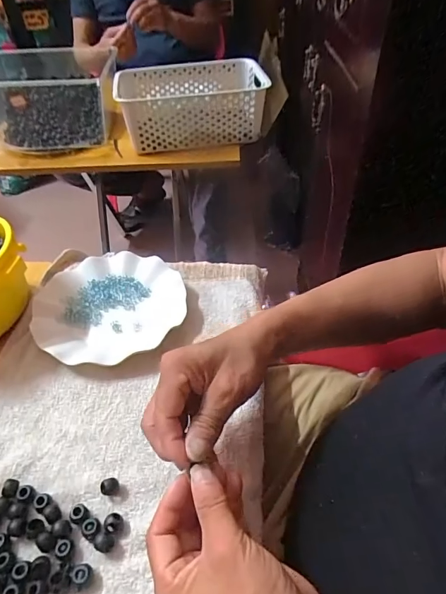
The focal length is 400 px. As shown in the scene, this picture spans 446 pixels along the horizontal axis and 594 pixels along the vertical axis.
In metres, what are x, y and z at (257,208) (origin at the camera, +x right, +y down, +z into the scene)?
(0.109, -0.282, 1.297)

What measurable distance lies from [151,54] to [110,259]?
3.573ft

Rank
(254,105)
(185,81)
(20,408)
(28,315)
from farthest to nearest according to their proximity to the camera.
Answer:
(185,81), (254,105), (28,315), (20,408)

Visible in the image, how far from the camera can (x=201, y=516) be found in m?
0.266

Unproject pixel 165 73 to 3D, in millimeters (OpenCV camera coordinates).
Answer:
(-131, -508, 919)

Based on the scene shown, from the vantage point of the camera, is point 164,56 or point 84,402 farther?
point 164,56

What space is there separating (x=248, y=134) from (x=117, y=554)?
794mm

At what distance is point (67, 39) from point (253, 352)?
73.45 inches

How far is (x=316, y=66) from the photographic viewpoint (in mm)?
1133

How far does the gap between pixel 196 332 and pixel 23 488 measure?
0.225 meters

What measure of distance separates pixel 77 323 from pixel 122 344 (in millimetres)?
67

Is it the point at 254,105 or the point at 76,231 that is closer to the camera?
the point at 254,105

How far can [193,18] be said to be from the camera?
51.77 inches

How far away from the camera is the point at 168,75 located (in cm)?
92.9

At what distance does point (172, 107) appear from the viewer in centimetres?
78.5

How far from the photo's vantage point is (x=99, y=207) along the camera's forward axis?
1.260 meters

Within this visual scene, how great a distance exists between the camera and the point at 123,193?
4.366 feet

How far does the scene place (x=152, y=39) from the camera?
1281 millimetres

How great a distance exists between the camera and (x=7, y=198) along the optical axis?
1800 mm

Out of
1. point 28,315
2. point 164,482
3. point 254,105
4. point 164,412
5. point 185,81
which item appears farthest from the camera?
point 185,81

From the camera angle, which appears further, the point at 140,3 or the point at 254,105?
the point at 140,3

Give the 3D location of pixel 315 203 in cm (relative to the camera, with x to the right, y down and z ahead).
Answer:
(30.6, -31.3, 135.4)

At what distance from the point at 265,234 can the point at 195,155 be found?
579 millimetres
